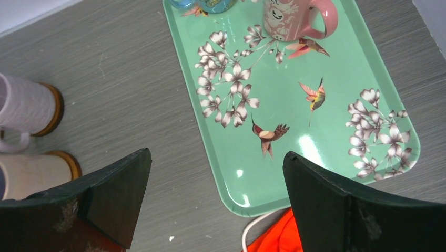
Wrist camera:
How far sideways must you move the gripper to be aligned with the teal floral tray seen at x=336, y=157?
[1] 187 mm right
[2] 187 mm left
Answer: 1
What is the depth gap between the gripper fingertips and the teal floral tray seen at x=336, y=157, along the approach direction only?
[1] 111 mm
[2] 198 mm
Answer: 1
